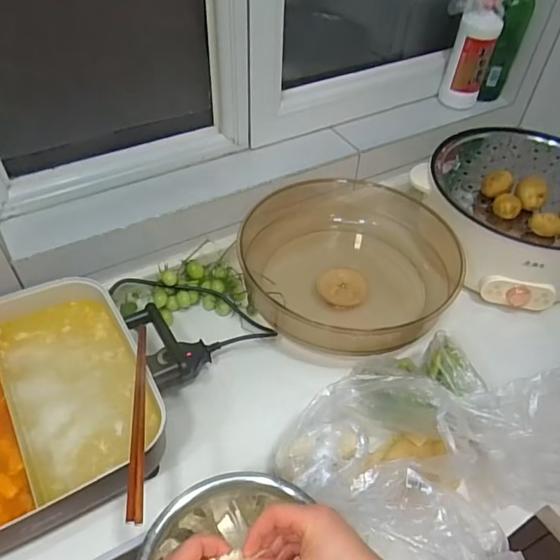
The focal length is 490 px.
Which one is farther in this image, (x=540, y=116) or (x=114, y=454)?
(x=540, y=116)

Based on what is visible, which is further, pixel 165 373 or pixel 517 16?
pixel 517 16

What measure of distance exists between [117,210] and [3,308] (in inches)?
9.73

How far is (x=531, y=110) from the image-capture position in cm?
109.6

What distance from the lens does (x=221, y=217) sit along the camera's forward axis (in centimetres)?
85.5

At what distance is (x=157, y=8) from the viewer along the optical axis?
0.718 metres

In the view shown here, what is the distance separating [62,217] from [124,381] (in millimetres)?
320

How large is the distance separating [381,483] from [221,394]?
27.4 cm

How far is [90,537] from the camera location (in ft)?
1.826

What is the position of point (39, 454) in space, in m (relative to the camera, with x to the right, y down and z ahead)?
(-0.270, 0.198, 0.544)

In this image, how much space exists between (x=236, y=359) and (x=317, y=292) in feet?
0.611

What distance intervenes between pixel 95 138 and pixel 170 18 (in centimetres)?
20.2

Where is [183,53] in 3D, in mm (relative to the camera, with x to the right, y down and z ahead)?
(-143, -336, 777)

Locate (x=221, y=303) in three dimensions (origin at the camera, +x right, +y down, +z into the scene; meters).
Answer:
(-0.094, 0.041, 0.805)

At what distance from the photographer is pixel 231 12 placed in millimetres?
744

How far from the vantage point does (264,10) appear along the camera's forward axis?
763 mm

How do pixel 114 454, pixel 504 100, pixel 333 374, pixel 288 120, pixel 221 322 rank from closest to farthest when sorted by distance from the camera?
pixel 114 454, pixel 333 374, pixel 221 322, pixel 288 120, pixel 504 100

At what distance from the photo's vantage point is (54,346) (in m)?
0.660

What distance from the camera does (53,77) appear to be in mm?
687

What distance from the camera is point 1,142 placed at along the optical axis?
0.710m

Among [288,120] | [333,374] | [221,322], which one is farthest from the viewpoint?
[288,120]

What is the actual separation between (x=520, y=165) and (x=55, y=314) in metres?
0.814

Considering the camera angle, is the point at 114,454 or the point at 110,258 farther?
the point at 110,258
